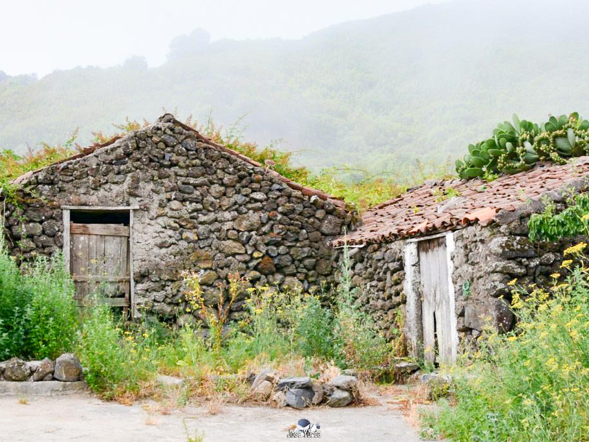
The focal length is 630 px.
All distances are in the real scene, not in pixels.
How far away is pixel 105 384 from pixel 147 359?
0.65 metres

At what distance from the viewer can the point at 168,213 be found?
36.4 feet

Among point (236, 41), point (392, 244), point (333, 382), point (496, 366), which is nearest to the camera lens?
point (496, 366)

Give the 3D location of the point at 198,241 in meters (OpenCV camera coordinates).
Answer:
(-1.69, 0.36, 11.17)

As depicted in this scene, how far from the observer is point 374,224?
11.7m

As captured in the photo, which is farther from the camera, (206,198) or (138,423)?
(206,198)

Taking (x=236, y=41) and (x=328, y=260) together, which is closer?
(x=328, y=260)

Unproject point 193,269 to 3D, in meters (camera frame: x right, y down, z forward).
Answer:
(-1.75, 0.84, 11.02)

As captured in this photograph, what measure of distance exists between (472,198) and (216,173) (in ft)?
14.7

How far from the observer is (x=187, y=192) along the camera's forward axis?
1125 centimetres

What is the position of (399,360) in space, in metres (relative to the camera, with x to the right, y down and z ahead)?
(1.61, 2.12, 9.61)

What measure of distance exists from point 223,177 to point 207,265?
5.29ft

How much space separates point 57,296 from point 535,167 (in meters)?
7.52

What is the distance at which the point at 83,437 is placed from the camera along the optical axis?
5.68 m

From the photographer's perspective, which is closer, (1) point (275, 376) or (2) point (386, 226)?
(1) point (275, 376)

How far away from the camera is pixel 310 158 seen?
1791 inches

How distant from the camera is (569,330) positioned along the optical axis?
4679mm

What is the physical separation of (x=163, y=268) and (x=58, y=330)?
286cm

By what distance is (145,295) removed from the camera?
35.6 feet

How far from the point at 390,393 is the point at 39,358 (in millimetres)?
4516

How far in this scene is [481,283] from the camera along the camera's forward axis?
7749 mm

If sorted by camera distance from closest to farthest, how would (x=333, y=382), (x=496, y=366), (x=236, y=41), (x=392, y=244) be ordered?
(x=496, y=366) < (x=333, y=382) < (x=392, y=244) < (x=236, y=41)

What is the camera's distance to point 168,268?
1095cm
